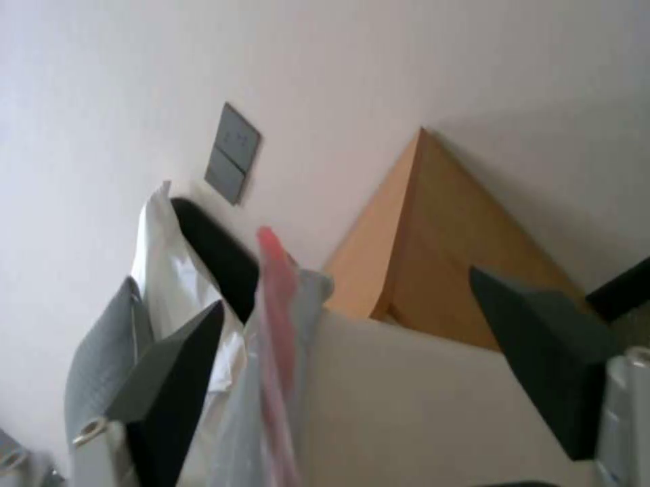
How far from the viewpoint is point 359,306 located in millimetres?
356

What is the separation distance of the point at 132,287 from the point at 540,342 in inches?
31.24

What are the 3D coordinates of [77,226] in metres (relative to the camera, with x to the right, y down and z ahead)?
(-0.838, -0.046, 1.091)

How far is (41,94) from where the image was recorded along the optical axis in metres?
0.858

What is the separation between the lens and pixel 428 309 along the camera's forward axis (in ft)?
1.113

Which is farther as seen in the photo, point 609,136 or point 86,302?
point 86,302

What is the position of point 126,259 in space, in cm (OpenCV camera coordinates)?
(-65.8, 3.5, 107.4)

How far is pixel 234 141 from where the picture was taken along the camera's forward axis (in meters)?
0.703

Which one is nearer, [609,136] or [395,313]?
[395,313]

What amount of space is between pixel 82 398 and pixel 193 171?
430 mm

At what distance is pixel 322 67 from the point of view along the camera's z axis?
0.567 m

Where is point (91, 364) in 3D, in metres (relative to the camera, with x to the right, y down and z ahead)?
(-0.494, 0.188, 0.680)

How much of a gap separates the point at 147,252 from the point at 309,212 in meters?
0.383

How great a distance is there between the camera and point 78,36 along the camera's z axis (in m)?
0.729

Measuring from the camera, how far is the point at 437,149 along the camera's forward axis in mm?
531

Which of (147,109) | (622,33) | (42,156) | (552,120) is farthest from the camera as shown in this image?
(42,156)

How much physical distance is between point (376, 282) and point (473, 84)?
12.24 inches

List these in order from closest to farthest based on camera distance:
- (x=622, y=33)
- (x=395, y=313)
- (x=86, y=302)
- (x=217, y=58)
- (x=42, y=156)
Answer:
(x=395, y=313) < (x=622, y=33) < (x=217, y=58) < (x=42, y=156) < (x=86, y=302)

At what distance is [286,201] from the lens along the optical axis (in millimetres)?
729

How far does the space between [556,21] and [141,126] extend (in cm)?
82.8

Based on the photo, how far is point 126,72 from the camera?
723mm

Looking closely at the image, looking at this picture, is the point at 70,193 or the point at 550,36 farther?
the point at 70,193

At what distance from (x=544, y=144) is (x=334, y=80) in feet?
1.118
